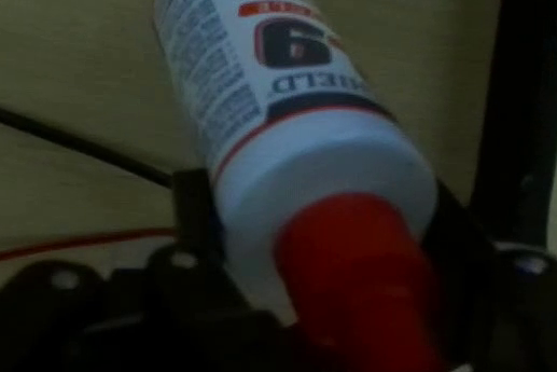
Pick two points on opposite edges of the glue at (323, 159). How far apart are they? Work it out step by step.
Physical span ~ 3.7 cm
Endpoints: (214, 196), (403, 134)
Span in the image = sqrt((403 - 214)**2 + (196 - 134)**2) = 199 px
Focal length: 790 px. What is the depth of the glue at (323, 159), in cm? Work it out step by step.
Distance from the camera = focal length * physical span / span in the image = 790 * 3.7 / 199 = 14.7 cm
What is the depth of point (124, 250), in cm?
29.9
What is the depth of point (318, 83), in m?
0.15
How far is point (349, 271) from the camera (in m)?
0.13
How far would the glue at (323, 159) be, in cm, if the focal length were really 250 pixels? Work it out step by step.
Distance from the camera = focal length * physical span / span in the image = 250 * 3.7 / 199 = 4.6 cm
